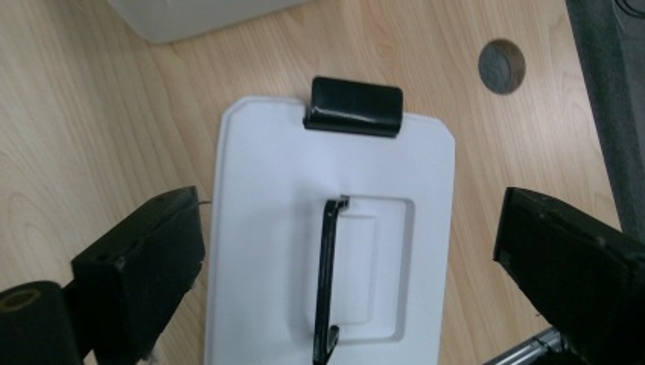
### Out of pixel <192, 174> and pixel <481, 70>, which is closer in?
pixel <192, 174>

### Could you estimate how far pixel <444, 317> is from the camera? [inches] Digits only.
11.5

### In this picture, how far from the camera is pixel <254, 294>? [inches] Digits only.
8.9

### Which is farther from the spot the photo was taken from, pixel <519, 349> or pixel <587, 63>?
pixel <587, 63>

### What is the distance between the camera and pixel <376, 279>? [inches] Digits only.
9.9

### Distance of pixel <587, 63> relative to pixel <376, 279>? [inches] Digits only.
50.8

